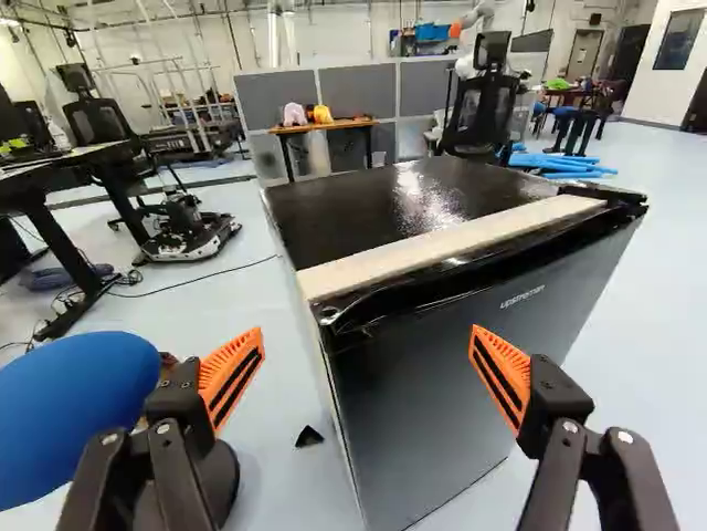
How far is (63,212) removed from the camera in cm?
303.1

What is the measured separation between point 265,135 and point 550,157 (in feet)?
10.61

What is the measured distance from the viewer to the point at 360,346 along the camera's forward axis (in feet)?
0.75

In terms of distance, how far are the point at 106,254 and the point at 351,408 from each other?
8.937 feet

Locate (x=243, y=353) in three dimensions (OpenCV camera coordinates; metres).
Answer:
(-0.071, 0.045, 0.155)

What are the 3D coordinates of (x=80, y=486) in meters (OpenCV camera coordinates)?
(-0.095, 0.070, 0.083)

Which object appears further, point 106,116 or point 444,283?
point 106,116

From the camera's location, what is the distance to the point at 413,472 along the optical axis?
0.46 meters

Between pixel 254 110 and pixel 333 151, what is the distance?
0.86 meters

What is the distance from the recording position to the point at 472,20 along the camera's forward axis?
113.96 inches

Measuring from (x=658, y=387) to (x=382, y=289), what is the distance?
130.0cm

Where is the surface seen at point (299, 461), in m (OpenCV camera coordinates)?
(-0.197, 0.567, 0.802)

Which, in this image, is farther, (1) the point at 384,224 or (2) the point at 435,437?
(2) the point at 435,437

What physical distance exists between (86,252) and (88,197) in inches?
82.71

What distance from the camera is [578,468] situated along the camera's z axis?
0.293ft

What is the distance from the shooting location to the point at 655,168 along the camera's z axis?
9.859ft

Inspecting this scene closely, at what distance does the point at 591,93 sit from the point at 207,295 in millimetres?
6123

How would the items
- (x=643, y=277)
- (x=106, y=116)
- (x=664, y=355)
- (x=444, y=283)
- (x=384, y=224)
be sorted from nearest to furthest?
(x=444, y=283), (x=384, y=224), (x=664, y=355), (x=643, y=277), (x=106, y=116)

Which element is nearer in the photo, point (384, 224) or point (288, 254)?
point (288, 254)

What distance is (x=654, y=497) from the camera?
7.8cm

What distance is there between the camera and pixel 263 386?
102.5 centimetres

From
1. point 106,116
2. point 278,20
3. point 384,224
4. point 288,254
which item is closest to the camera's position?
point 288,254

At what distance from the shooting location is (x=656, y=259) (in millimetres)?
1563
